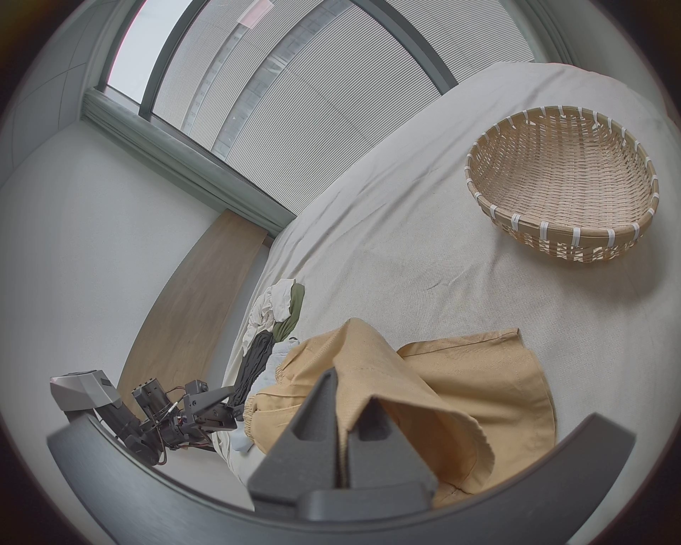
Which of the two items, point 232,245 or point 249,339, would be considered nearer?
point 249,339

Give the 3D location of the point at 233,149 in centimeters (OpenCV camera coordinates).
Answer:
(-74.8, -86.9, 102.9)

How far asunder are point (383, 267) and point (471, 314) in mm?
196

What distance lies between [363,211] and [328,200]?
446mm

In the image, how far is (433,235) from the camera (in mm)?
307

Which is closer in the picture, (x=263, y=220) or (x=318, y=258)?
(x=318, y=258)

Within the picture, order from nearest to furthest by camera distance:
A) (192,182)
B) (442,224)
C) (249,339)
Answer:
1. (442,224)
2. (249,339)
3. (192,182)

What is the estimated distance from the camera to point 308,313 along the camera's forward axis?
0.498 meters

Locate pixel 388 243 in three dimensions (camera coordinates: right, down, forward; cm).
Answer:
(10.7, -6.4, 39.3)

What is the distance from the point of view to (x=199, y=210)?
1.155 metres

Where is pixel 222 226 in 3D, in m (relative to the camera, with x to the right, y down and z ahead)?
(-0.846, -0.335, 1.172)

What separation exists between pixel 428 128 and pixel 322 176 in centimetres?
78.7

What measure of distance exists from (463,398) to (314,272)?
0.510 m

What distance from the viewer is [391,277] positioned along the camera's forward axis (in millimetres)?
337

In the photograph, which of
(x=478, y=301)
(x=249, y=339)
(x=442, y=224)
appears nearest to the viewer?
(x=478, y=301)

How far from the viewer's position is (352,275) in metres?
0.435

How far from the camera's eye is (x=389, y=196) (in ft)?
1.594

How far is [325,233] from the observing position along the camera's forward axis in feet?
2.198

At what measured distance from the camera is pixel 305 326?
471mm

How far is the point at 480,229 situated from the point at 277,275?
80.1cm

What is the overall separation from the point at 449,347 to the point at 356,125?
4.019 feet

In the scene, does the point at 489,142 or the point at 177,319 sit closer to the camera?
the point at 489,142

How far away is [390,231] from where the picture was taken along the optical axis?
40.6 cm
